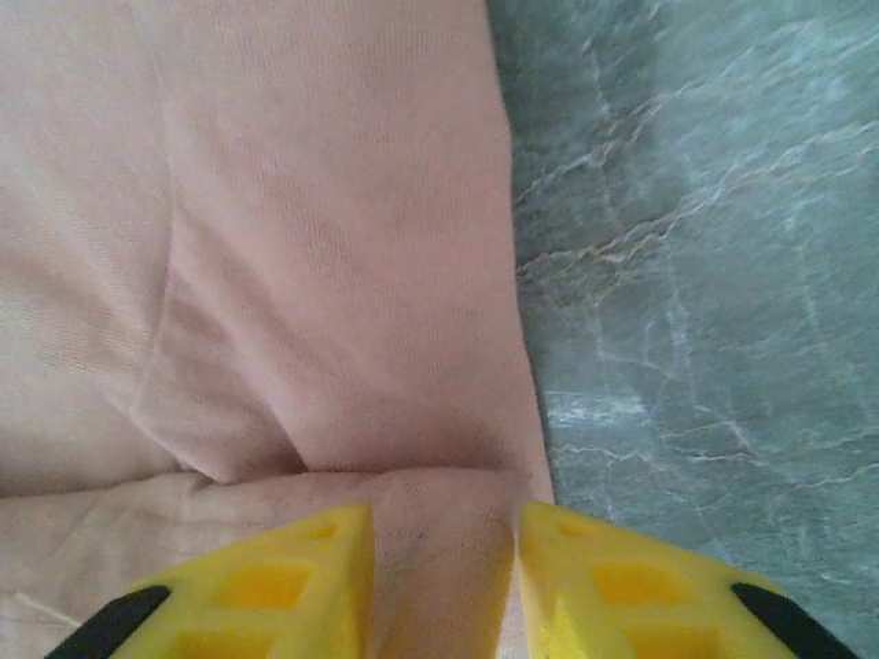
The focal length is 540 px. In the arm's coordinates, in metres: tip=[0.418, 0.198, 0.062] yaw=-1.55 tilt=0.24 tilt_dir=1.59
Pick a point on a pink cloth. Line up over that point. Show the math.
Pink cloth: pixel (257, 247)
Going straight down, the gripper lands at: (447, 526)
Error right in the image ≈ -0.040 m
Error up in the image ≈ 0.043 m
Image right, in the arm's axes = (cos(yaw), sin(yaw)) = (cos(-1.55), sin(-1.55)) = (0.021, -1.000)
Image up, in the arm's axes = (-sin(yaw), cos(yaw)) = (1.000, 0.021)
Move = error right × image right + error up × image up = -0.040 × (0.021, -1.000) + 0.043 × (1.000, 0.021) = (0.042, 0.041) m
New position = tip + move = (0.418, 0.198) + (0.042, 0.041) = (0.460, 0.239) m
Distance to move = √(0.042² + 0.041²) = 0.059 m
Lined up already (within 0.02 m)? 0.059 ≥ 0.02, so no
